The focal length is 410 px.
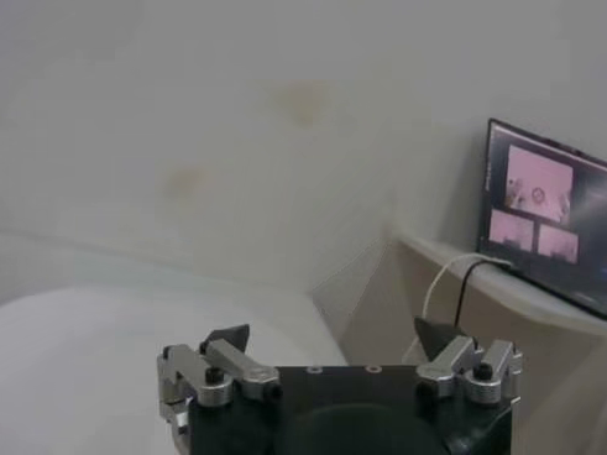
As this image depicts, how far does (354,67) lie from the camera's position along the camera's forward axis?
2.259 ft

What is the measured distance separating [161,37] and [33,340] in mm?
458

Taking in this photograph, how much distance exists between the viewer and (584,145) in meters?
0.831

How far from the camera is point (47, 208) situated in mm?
635

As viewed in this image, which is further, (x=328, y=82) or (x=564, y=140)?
(x=564, y=140)

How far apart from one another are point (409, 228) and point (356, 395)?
667 millimetres

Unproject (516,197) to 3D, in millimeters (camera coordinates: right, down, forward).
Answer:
(401, -57, 753)

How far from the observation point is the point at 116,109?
62.5cm

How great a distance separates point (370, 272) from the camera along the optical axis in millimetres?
782

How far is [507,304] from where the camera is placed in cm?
46.8

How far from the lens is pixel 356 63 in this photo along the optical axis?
689 millimetres

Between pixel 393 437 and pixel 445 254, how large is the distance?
0.575 m

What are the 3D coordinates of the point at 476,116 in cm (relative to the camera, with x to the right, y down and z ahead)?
(32.8, -20.9, 76.2)

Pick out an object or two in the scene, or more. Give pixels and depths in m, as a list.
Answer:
- laptop (555, 204): 0.778 m
- plate (66, 357): 0.370 m

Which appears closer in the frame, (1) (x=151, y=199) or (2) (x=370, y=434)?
(2) (x=370, y=434)

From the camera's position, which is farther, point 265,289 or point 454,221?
point 454,221

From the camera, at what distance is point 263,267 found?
2.396 feet

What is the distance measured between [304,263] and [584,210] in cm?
57.4
